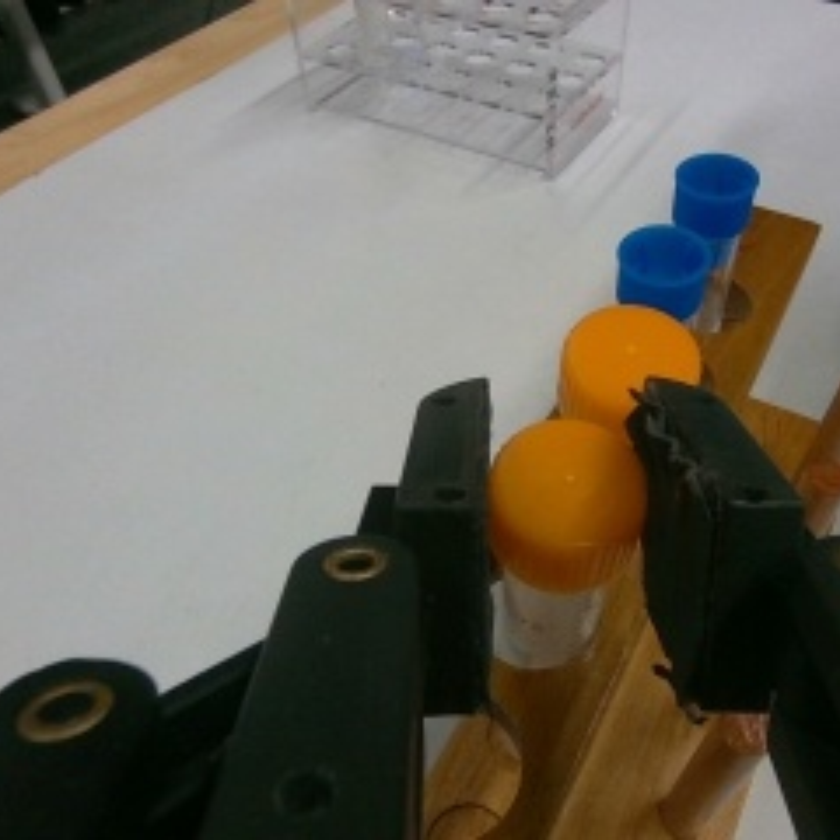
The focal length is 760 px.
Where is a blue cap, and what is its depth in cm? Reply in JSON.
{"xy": [719, 180], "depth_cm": 15.4}
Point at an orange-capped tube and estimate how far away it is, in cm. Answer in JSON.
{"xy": [631, 344], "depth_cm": 9.9}
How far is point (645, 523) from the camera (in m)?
0.091
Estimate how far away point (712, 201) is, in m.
0.147
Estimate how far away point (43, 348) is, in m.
0.301
